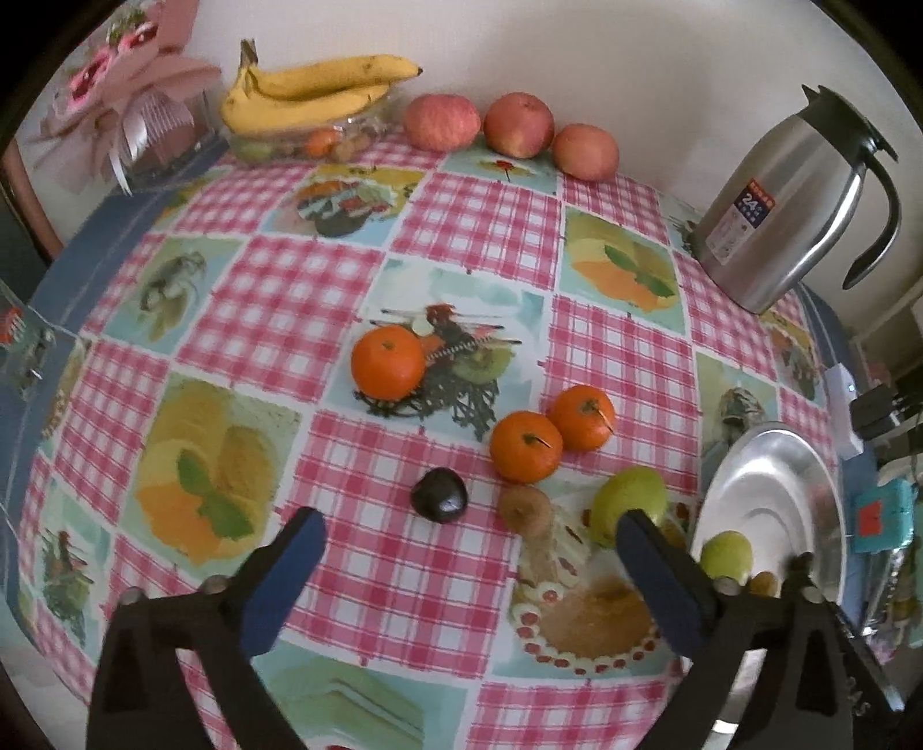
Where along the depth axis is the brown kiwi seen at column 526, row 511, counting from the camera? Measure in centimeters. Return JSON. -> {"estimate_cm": 16.2}
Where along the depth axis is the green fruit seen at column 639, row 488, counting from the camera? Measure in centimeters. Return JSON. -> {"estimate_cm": 16.1}
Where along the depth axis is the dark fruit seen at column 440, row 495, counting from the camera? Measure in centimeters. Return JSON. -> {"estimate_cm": 16.1}
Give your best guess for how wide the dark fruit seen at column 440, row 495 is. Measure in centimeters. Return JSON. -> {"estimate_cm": 2.6}
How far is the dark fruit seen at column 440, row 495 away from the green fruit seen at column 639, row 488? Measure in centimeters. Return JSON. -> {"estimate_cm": 10.0}
